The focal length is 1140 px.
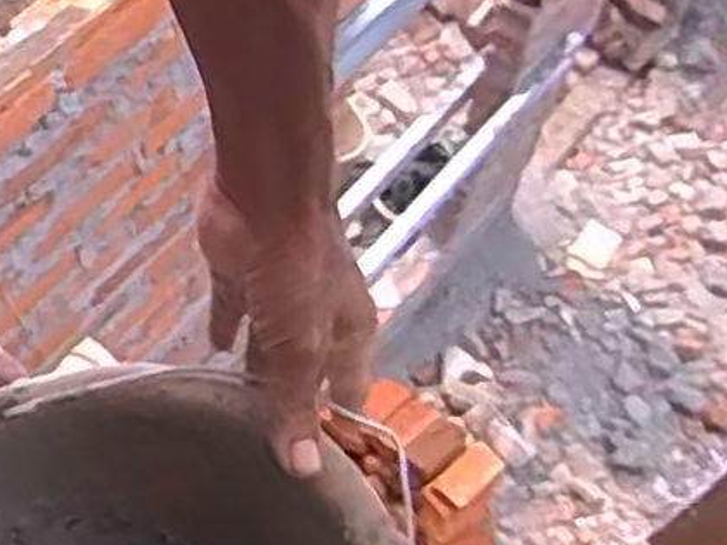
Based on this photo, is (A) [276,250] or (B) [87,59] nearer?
(A) [276,250]

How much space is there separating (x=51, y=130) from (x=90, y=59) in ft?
0.24

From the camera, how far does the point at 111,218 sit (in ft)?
3.98

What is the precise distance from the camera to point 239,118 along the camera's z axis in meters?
0.44

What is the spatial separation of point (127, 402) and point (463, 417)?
2.46 m

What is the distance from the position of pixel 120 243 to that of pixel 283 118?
873mm

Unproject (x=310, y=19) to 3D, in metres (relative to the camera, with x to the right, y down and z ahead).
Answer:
(-0.019, -0.084, 0.387)

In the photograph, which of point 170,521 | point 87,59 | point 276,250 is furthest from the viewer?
point 87,59

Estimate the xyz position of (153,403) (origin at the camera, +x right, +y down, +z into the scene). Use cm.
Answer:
(-10.1, 6.3, 54.0)

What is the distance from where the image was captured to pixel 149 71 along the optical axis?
1.11 m

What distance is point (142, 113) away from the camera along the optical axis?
3.741 feet

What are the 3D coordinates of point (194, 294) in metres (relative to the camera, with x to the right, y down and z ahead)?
(-0.235, 0.031, 1.565)

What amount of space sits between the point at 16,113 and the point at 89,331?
42.0 cm

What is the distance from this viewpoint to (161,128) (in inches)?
47.01

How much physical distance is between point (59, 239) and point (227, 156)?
722 mm

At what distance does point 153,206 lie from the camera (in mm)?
1282

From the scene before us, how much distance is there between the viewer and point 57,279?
1186mm

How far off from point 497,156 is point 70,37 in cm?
190.7

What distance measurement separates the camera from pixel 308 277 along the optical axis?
19.12 inches

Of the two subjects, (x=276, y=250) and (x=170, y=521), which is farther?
(x=170, y=521)

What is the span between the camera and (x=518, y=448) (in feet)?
9.59

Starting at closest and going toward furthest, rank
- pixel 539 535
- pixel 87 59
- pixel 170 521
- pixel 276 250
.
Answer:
pixel 276 250, pixel 170 521, pixel 87 59, pixel 539 535
